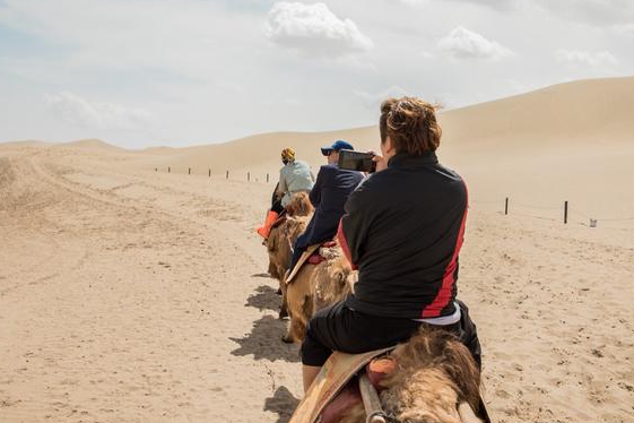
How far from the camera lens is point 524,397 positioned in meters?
6.54

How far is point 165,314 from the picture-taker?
9.39 meters

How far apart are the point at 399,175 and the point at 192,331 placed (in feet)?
21.8

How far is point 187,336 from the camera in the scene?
841 cm

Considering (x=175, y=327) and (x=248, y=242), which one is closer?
(x=175, y=327)

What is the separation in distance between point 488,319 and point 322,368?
22.7 ft

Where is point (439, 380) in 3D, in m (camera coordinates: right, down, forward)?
(0.57, 0.79, 2.53)

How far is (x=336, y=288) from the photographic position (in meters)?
4.43

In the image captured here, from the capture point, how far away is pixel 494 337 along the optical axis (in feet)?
28.0

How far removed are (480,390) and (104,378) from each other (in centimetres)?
548

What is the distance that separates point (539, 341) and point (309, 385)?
5.92 m

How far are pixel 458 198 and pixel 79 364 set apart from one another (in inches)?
245

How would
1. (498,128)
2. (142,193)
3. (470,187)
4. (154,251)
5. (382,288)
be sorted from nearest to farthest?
(382,288) → (154,251) → (142,193) → (470,187) → (498,128)

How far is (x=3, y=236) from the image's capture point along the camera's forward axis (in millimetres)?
17101

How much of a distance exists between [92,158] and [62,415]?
208ft

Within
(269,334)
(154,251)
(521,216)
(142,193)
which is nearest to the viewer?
(269,334)

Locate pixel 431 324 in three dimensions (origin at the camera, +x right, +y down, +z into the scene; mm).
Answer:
(598, 589, 2853)

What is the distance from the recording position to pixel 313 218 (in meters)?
6.02

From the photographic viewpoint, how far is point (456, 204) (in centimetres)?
277

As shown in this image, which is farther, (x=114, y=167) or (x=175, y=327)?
(x=114, y=167)

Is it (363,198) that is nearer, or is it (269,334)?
(363,198)

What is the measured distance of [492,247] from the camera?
15683 mm

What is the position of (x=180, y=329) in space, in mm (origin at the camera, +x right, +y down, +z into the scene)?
(-2151, 1860, 8700)
